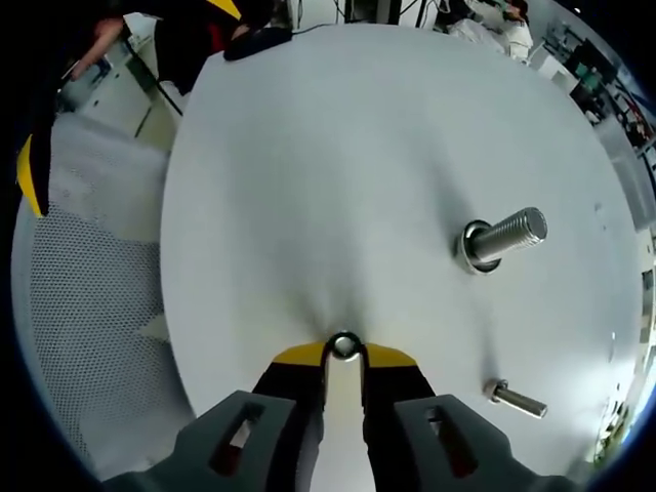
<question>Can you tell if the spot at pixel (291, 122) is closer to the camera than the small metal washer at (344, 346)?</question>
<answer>No</answer>
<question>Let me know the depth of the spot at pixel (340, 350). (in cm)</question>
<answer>Roughly 11.8 cm</answer>
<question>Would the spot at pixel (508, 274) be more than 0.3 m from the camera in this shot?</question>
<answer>No</answer>
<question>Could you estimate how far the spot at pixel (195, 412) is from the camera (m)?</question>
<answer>Roughly 0.107 m</answer>
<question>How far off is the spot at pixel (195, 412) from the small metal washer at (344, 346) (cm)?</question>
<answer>Roughly 13.4 cm</answer>
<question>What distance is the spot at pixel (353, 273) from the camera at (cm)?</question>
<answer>Roughly 13.0 cm</answer>
